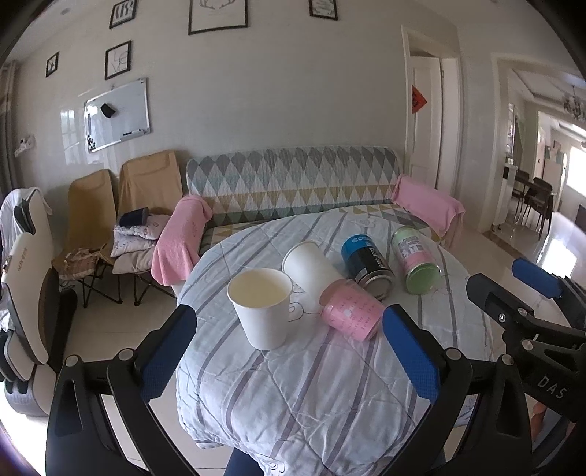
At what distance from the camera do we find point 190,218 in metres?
1.051

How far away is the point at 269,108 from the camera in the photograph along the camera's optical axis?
4.468ft

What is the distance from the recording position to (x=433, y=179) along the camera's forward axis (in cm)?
234.9

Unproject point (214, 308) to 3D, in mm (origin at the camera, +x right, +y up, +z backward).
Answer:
(-114, -105, -326)

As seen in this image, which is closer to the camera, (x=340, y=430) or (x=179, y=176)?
(x=340, y=430)

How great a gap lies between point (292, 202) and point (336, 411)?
1.357 metres

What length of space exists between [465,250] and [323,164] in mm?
1549

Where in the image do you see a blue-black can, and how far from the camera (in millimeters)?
(368, 263), 321 millimeters

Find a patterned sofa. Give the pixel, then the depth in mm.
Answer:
(293, 183), 1445 mm

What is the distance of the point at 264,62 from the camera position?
1.191 metres

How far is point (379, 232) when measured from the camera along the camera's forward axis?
514 millimetres

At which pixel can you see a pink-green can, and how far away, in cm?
(416, 260), 31.5 cm

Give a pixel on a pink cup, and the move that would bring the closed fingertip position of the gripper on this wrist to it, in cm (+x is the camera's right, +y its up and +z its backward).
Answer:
(351, 309), offset (7.6, -4.7, -12.3)

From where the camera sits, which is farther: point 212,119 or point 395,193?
point 395,193

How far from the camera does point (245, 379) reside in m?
0.223

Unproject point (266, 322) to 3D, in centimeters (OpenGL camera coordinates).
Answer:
(-2.3, -8.5, -22.7)

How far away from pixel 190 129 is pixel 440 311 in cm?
161.8

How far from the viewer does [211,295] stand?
0.352m

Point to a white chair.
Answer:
(23, 275)

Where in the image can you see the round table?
[299, 385]

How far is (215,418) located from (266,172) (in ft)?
4.488

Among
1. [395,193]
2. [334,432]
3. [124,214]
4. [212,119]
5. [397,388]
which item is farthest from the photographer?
[395,193]

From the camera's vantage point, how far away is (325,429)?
6.54 inches
